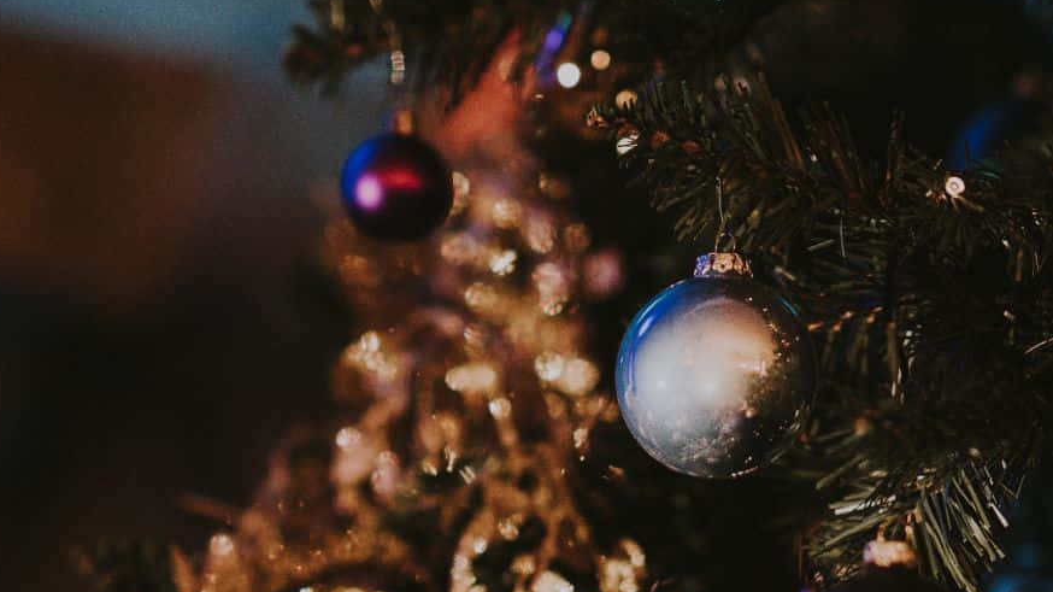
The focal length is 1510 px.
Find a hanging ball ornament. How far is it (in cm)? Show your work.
Location: (716, 371)
Edges: (701, 475), (734, 253)
Size in the image = √((734 − 701)² + (475 − 253)²) = 224 px
Actual size ≈ 6.9 cm
Distance from the camera = focal length × actual size ÷ size in the image = 1510 × 6.9 ÷ 224 = 46.5 cm
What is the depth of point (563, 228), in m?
0.71
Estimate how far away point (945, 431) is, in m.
0.45
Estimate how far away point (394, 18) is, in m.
0.62
